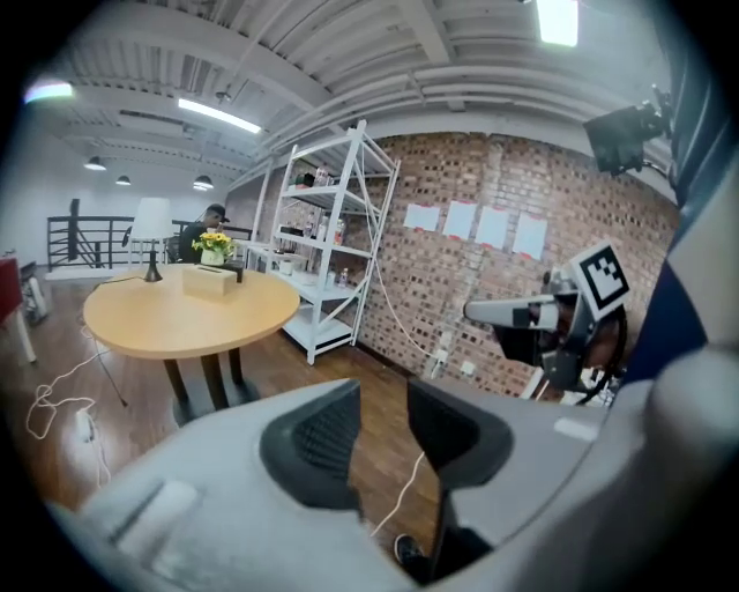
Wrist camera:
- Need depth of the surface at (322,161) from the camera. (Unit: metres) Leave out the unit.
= 1.45
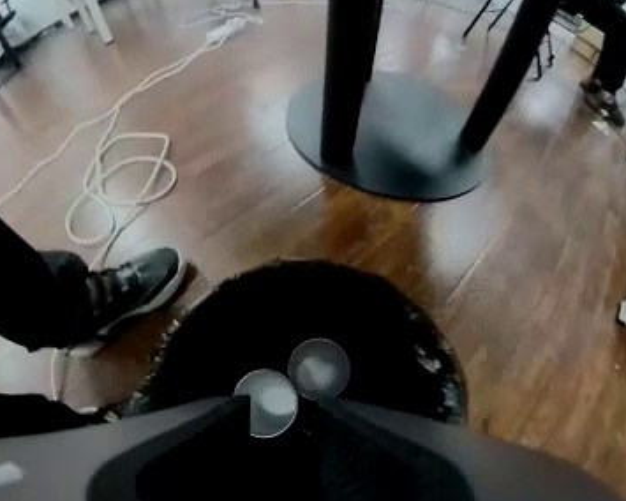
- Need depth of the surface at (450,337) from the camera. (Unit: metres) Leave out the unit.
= 0.42
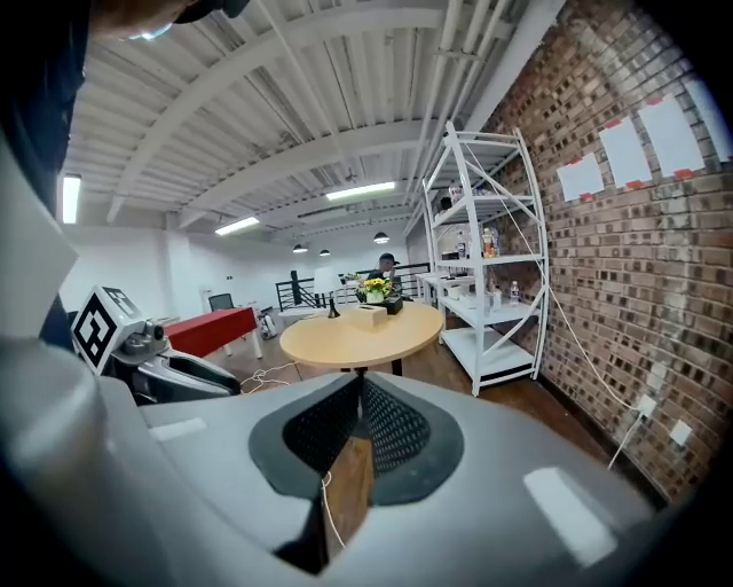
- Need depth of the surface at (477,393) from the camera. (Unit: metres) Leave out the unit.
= 1.04
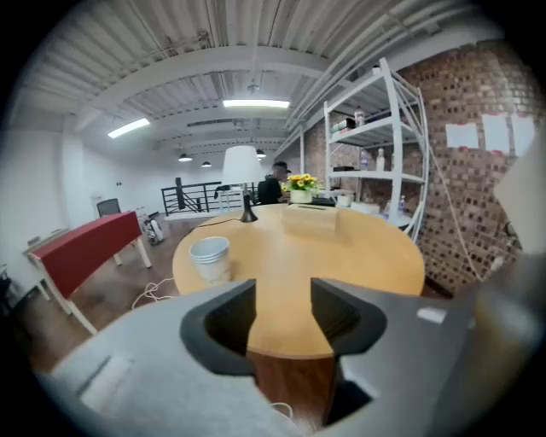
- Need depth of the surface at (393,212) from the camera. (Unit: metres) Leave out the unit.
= 0.75
